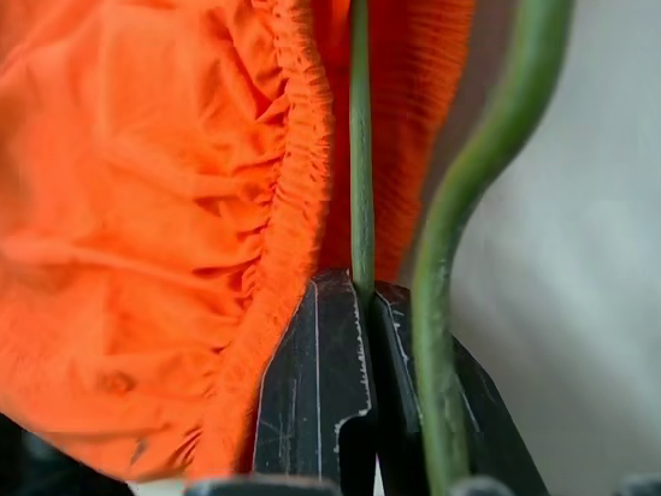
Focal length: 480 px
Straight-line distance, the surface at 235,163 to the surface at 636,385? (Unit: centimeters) Estimated: 9.8 centimeters.
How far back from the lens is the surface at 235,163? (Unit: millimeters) About 112 millimeters.
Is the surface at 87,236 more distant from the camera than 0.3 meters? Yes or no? No
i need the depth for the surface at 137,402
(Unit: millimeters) About 125 millimeters.
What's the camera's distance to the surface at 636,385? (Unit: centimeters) I'd estimate 9.5 centimeters.
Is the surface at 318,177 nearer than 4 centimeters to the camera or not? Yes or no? No
